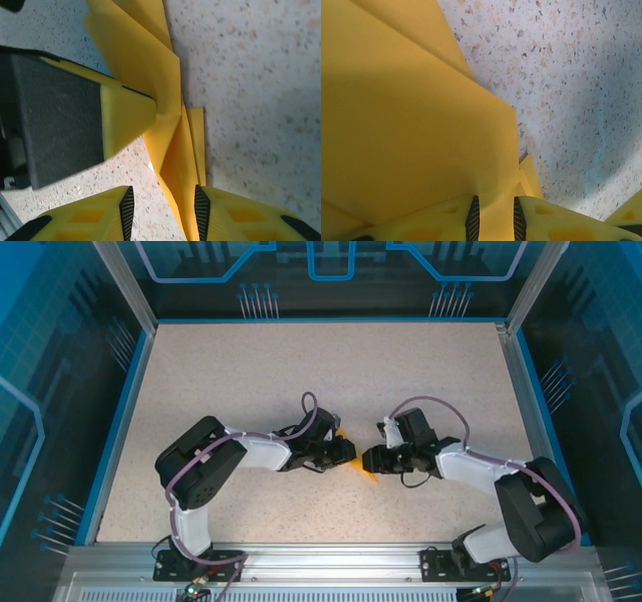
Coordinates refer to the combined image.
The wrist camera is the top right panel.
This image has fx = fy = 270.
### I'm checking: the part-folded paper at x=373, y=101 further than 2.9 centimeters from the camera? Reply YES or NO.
YES.

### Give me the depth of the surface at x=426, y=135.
Maybe 7.8 centimeters.

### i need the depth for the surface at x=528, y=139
The camera is 11.4 centimeters from the surface at x=528, y=139.

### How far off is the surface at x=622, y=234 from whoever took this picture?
The depth is 6.4 centimeters.

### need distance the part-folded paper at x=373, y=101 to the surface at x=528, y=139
Roughly 6.8 centimeters.

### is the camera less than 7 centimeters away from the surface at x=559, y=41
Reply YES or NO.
NO.

